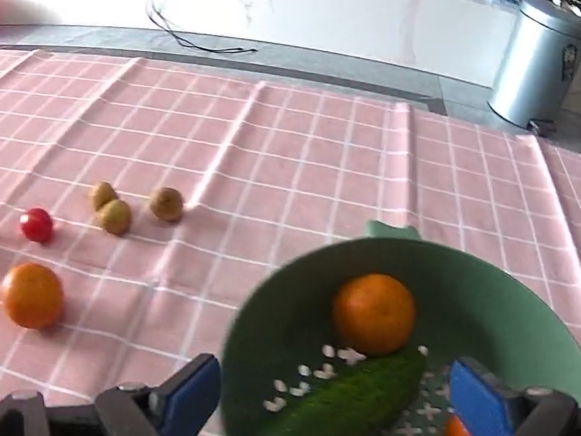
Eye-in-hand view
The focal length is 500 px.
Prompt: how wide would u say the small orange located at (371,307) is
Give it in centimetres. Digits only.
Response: 4.7

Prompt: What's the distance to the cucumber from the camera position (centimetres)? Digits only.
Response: 21.5

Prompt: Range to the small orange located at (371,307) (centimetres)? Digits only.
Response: 27.2

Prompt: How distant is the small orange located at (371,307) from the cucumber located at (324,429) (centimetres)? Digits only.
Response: 8.0

